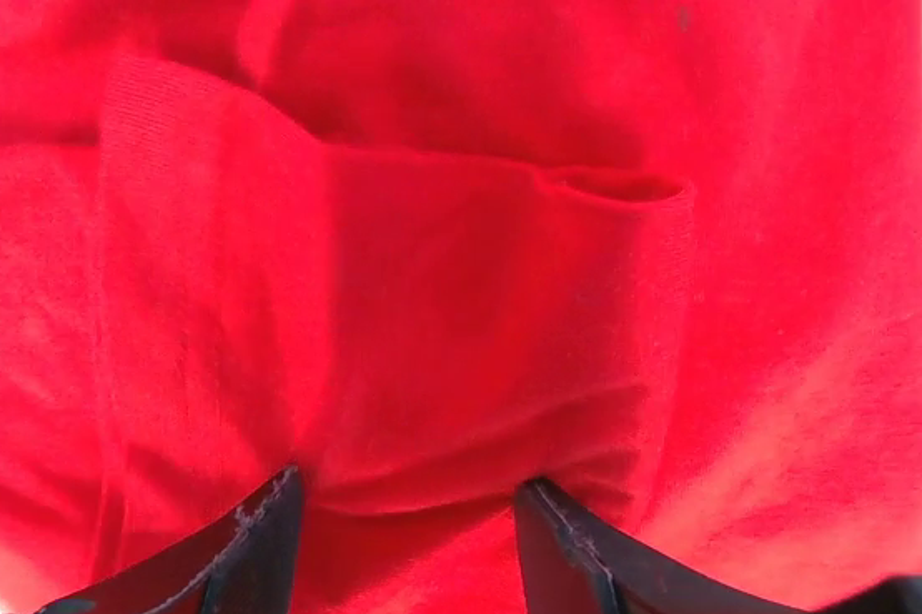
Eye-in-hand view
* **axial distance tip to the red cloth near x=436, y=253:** 18 mm
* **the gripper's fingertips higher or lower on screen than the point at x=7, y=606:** higher
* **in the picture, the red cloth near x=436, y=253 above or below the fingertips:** above
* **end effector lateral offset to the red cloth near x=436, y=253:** right: 5 mm
